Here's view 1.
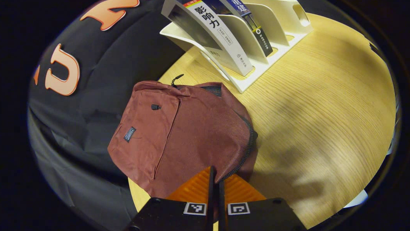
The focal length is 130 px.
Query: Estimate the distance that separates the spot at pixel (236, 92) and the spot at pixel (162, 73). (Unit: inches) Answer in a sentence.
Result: The Euclidean distance from the spot at pixel (236, 92) to the spot at pixel (162, 73) measures 16.3 inches.
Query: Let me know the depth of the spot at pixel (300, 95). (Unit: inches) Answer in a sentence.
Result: The spot at pixel (300, 95) is at a depth of 5.8 inches.
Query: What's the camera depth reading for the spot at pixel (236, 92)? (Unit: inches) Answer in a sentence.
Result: Relative to the camera, the spot at pixel (236, 92) sits at a depth of 8.6 inches.
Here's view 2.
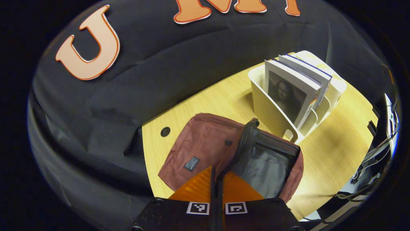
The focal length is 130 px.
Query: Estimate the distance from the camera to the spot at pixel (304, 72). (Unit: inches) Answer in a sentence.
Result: The camera sees the spot at pixel (304, 72) at a depth of 7.6 inches.
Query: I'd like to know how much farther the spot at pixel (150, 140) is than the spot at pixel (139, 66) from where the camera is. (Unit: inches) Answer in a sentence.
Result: The front-to-back separation from the spot at pixel (139, 66) back to the spot at pixel (150, 140) is 6.5 inches.
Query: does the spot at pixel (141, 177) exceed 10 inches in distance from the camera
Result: Yes
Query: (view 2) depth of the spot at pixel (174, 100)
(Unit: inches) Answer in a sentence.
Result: The picture puts the spot at pixel (174, 100) at a depth of 20.7 inches.
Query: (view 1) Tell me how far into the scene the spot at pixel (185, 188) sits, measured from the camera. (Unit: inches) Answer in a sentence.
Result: The spot at pixel (185, 188) lies at roughly 3.5 inches from the camera.
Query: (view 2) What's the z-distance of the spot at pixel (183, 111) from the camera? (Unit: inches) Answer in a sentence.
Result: Relative to the camera, the spot at pixel (183, 111) sits at a depth of 20.8 inches.
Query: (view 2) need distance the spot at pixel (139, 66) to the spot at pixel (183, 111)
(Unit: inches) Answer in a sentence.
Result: The direct distance between the spot at pixel (139, 66) and the spot at pixel (183, 111) works out to 11.0 inches.
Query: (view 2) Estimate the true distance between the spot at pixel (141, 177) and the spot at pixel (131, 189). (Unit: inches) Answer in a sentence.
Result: Taking depth into account, the spot at pixel (141, 177) and the spot at pixel (131, 189) are 4.0 inches apart.
